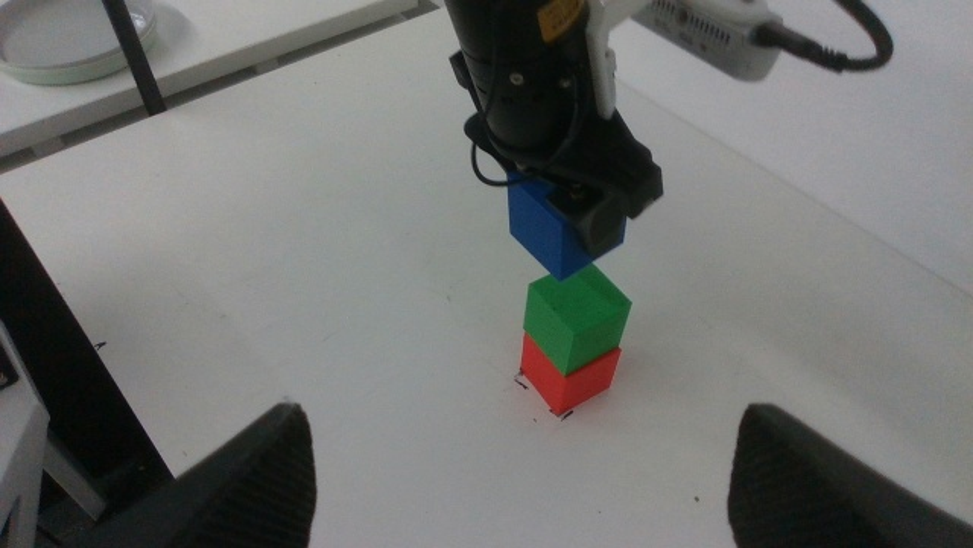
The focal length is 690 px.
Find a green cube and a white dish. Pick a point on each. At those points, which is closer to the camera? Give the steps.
Green cube: pixel (575, 317), depth ≈ 43.9 cm
White dish: pixel (58, 43), depth ≈ 77.7 cm
Comparison: 43.9 < 77.7
Closer: green cube
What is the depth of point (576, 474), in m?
0.479
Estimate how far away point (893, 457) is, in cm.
50.6
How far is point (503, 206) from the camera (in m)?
0.659
